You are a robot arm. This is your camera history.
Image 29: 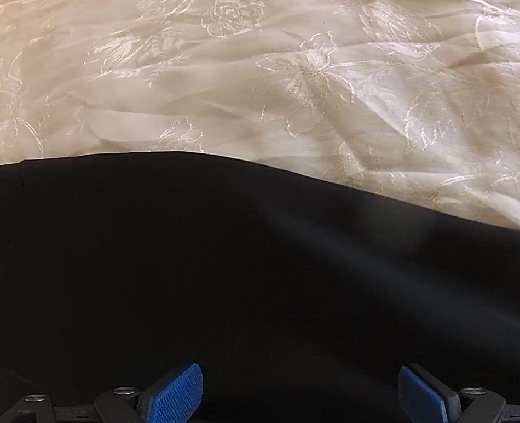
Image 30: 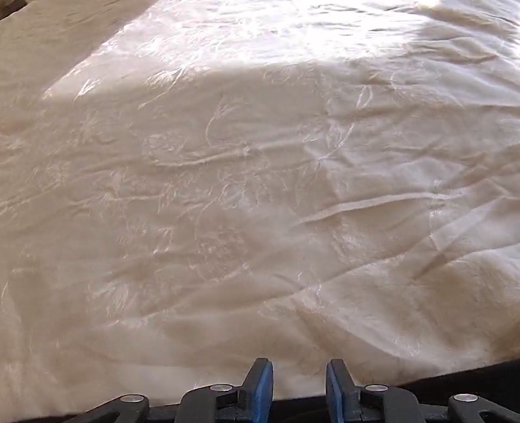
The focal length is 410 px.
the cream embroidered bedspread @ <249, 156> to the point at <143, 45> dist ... 387 mm
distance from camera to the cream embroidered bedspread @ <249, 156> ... 414 mm
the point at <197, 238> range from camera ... 368 mm
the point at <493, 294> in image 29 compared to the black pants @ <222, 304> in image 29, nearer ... the point at <493, 294> in image 29
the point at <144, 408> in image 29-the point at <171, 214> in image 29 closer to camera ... the point at <144, 408> in image 29
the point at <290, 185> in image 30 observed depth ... 376 mm
